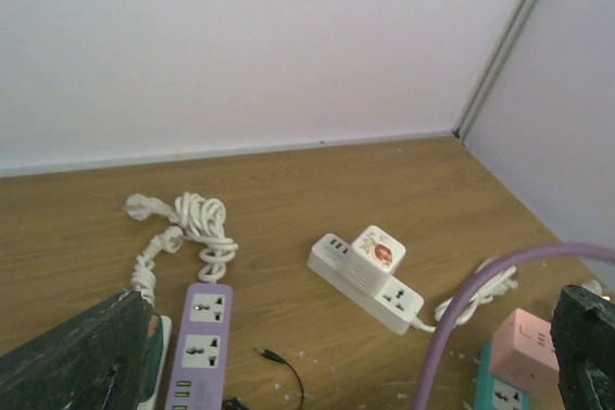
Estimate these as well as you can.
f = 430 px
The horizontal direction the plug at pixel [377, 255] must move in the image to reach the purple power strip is left.
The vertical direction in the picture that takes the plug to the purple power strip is down.
